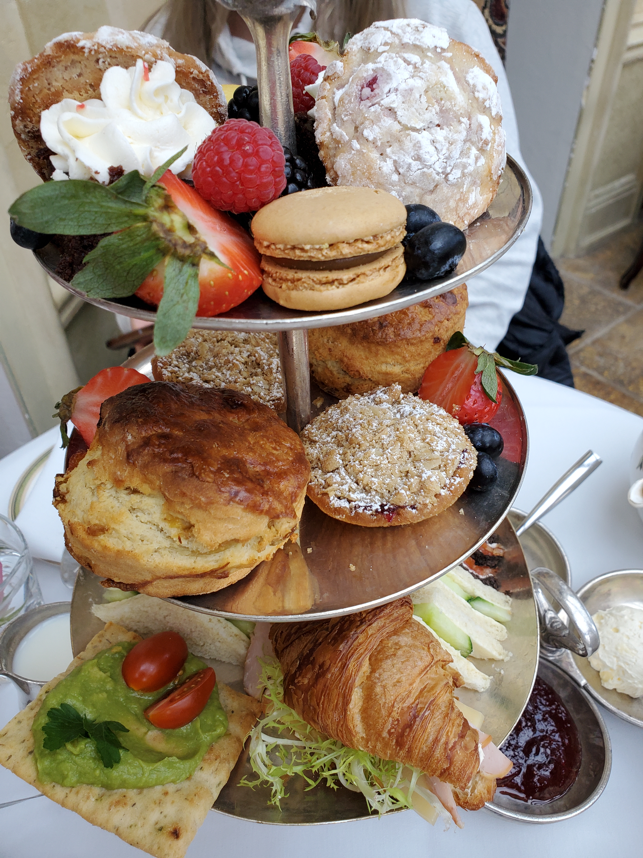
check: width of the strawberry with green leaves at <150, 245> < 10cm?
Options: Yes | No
Yes
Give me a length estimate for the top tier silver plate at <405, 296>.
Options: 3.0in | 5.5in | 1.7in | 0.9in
5.5in
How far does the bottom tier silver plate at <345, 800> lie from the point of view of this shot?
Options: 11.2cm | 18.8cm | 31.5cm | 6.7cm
31.5cm
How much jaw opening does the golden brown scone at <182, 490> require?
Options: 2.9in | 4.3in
2.9in
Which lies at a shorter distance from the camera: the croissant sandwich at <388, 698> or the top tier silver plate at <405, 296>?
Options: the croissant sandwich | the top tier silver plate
the top tier silver plate
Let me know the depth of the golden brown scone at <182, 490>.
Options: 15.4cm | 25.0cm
25.0cm
